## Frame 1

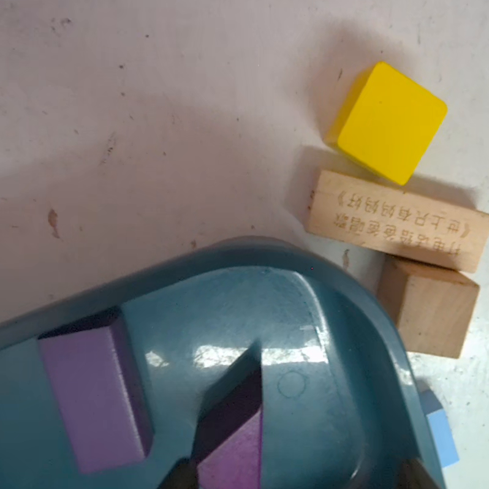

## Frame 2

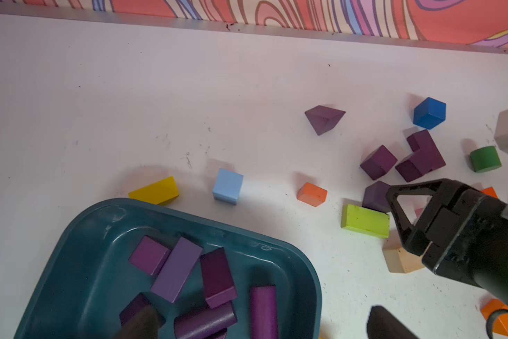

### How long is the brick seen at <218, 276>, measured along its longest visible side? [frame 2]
5.5 centimetres

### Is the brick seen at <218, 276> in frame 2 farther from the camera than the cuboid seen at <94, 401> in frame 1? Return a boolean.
true

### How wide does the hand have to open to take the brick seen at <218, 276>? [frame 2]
3.0 centimetres

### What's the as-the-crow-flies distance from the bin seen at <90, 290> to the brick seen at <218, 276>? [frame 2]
13.6 centimetres

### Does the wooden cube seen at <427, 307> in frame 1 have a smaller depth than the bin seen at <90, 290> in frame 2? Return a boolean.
true

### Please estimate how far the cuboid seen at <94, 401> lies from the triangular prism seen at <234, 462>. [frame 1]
6.2 centimetres

